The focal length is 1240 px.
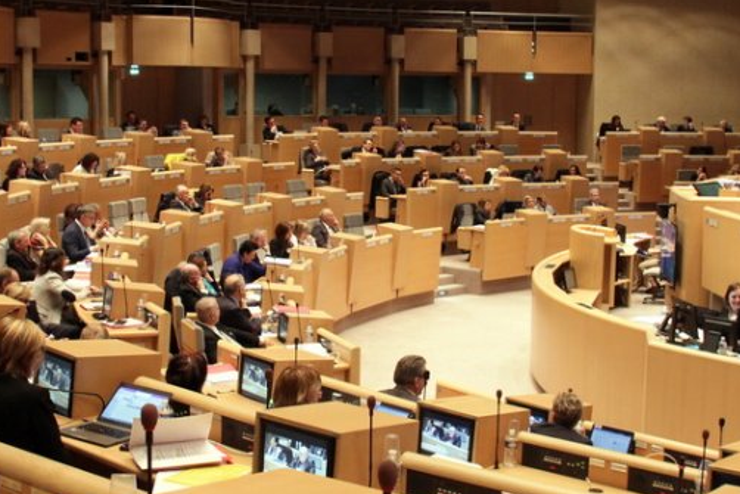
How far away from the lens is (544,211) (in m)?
18.3

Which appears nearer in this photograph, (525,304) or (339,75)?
(525,304)

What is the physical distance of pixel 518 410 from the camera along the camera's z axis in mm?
5640

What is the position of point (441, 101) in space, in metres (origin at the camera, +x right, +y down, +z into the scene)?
(1.80, -3.70, 31.36)

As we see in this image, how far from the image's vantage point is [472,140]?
79.6 ft

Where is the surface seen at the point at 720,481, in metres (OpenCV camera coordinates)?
(1.28, 0.85, 4.61)

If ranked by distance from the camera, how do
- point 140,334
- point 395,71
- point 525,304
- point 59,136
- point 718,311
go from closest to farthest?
point 140,334 < point 718,311 < point 525,304 < point 59,136 < point 395,71

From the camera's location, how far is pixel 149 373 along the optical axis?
6.12 m

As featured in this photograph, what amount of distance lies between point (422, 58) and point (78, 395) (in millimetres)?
22814

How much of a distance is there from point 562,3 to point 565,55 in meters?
2.74

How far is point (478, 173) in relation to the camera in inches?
851

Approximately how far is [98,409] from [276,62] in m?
20.9

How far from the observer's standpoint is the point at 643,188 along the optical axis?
23.2 metres

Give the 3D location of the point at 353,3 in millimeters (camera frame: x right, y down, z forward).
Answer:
(-405, -5773, 29259)

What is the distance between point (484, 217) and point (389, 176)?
1593mm

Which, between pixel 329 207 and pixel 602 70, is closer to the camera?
pixel 329 207

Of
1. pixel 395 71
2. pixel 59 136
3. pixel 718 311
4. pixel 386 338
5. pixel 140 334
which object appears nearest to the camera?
pixel 140 334

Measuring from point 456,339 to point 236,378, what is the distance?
22.4 feet

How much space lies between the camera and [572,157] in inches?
934

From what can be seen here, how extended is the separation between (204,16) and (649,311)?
43.7 feet

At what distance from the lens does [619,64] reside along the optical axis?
28.6 m

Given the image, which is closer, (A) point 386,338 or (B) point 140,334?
(B) point 140,334

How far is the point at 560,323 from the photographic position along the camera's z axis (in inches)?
438
